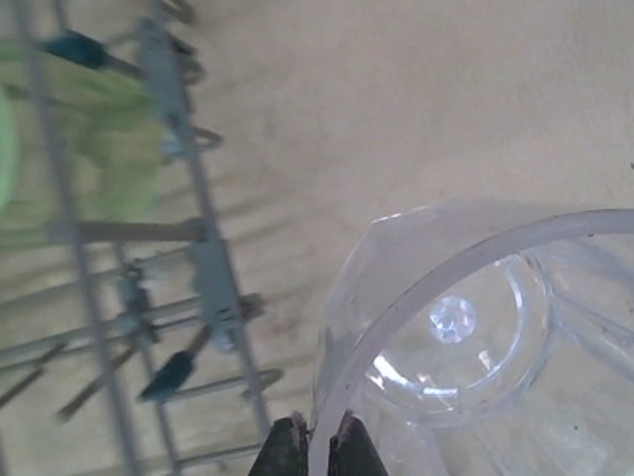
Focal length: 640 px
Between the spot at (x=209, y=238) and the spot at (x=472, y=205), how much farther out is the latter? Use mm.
59 mm

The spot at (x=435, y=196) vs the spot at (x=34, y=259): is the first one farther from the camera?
No

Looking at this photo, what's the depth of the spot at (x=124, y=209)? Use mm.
270 mm

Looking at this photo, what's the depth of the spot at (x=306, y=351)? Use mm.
290 mm

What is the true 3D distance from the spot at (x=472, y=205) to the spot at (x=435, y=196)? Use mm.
16 mm

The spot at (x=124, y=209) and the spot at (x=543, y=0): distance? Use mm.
199 mm

